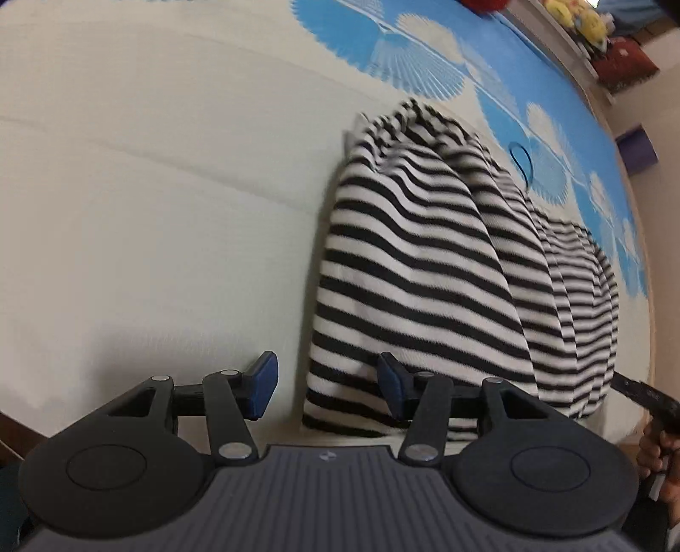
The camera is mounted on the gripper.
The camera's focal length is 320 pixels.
Tell me the distance from the camera to the bed cover at (148, 212). Give it in centimeters.
Around 15.7 cm.
Can you tell how far the point at (316, 237) is from the camera in centimeters?
Around 20.0 cm.
Which is closer to the camera if you compare the point at (380, 264) and the point at (276, 160)?
The point at (380, 264).
Find the depth of the point at (509, 116). Give it in centimeters.
Around 38.6 cm.
Identify the one closer to the camera: the point at (284, 48) or the point at (113, 232).
The point at (113, 232).
How far does the camera sit from the point at (361, 232) in centimeters?
Around 16.6 cm.
I'm wondering how far the point at (380, 264) is from the bed cover at (148, 212). Give it in centimeters.
Around 13.5 cm.
